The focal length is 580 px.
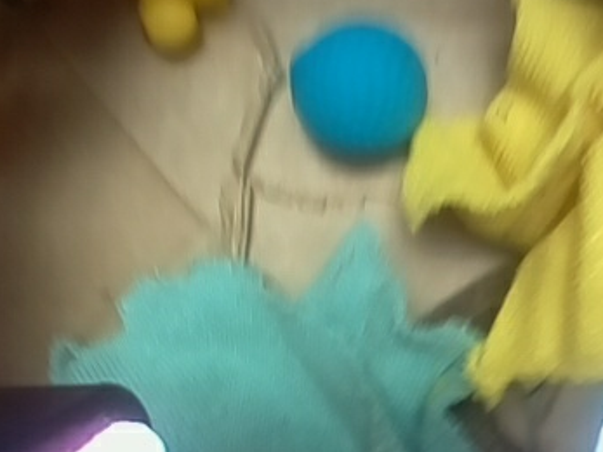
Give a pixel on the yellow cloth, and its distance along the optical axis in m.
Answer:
(596, 193), 0.117 m

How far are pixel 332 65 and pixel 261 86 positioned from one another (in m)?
0.040

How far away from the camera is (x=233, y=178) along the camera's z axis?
0.184 metres

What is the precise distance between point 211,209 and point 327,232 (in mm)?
38

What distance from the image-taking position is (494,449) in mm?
152

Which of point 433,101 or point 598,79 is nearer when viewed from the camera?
point 598,79

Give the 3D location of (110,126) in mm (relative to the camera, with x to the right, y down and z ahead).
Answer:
(-62, -33, 191)

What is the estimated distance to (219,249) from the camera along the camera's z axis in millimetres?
183

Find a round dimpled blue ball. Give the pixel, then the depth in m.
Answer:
(358, 89), 0.151 m

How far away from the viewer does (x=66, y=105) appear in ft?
0.631

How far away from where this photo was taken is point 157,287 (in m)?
0.173

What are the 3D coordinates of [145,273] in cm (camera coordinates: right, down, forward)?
(-4.9, 1.5, 18.5)

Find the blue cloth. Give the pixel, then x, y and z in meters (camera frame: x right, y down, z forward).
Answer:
(284, 393), at (-0.005, 0.048, 0.165)

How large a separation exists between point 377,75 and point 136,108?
3.29 inches

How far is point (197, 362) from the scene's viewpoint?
170mm

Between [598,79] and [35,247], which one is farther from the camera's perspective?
[35,247]

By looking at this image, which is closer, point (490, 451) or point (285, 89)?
point (490, 451)

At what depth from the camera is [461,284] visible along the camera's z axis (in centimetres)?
17.3

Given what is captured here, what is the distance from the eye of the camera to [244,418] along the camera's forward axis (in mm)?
166
